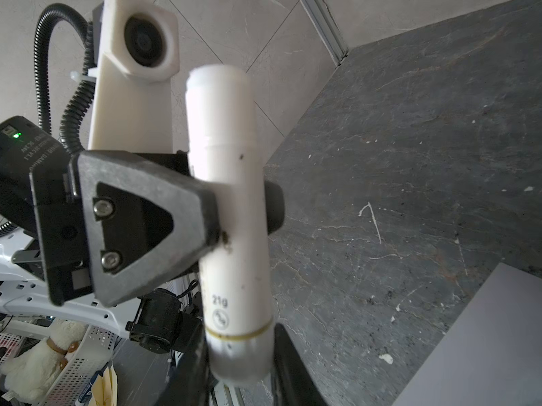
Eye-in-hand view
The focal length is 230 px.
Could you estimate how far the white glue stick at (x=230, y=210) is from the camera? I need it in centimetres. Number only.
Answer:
6.6
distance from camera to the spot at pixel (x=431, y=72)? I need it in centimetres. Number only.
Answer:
43.4
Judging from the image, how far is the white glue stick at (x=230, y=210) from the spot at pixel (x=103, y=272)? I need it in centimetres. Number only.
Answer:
7.0
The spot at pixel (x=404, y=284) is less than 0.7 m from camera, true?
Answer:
yes
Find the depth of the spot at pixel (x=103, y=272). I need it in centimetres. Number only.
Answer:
9.0
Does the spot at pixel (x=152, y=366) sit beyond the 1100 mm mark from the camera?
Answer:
no
